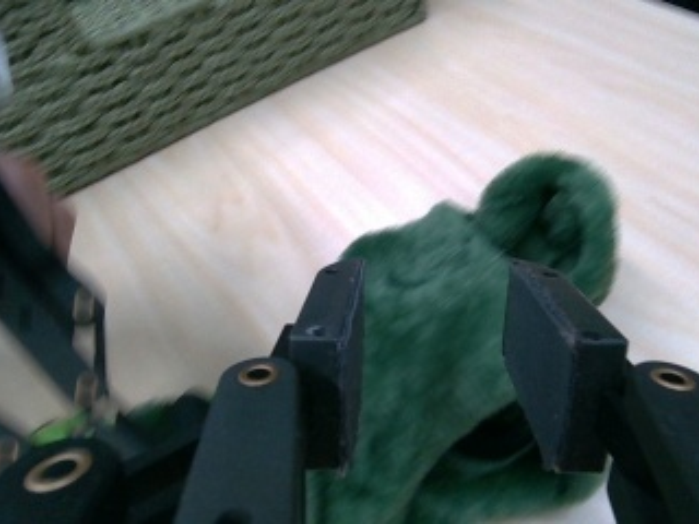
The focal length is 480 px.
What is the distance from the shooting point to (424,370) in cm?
13.7

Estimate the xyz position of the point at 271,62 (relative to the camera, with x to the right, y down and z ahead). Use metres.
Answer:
(-0.052, -0.135, 0.326)

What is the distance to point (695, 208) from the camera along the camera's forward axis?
9.04 inches

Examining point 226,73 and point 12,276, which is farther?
point 226,73

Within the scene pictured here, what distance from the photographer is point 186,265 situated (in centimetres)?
26.0

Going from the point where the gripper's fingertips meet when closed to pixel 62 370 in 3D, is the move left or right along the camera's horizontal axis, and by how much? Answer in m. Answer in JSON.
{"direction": "left", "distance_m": 0.097}

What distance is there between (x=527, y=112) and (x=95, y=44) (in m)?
0.25

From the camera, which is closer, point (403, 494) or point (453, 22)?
point (403, 494)

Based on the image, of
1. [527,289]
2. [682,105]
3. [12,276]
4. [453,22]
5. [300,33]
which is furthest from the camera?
[453,22]

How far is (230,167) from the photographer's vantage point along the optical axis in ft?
0.99

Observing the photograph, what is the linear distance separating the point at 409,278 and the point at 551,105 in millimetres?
193

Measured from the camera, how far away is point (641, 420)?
57 millimetres

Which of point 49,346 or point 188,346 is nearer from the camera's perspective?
point 49,346

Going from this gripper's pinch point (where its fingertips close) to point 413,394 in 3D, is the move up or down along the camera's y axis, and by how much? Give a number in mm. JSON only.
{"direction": "down", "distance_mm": 32}

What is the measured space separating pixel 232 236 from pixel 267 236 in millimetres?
20

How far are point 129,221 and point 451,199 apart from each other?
0.19m

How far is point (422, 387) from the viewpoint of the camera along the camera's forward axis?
0.14 metres

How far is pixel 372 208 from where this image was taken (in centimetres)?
26.3

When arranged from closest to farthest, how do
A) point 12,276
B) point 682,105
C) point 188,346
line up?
1. point 12,276
2. point 188,346
3. point 682,105

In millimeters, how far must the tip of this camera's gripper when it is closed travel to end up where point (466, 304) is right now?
40

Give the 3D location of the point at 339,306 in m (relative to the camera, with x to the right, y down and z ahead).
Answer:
(-0.001, 0.008, 0.080)

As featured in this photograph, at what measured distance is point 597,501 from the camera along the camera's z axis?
0.16 metres

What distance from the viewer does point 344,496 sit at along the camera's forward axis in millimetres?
145

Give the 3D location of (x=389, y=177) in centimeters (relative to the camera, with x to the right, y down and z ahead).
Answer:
(2.4, -4.9, 27.5)

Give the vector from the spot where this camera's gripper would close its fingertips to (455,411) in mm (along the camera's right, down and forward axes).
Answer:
(12, 36, 22)

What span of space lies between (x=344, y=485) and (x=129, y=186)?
9.42 inches

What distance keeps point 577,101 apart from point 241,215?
8.67 inches
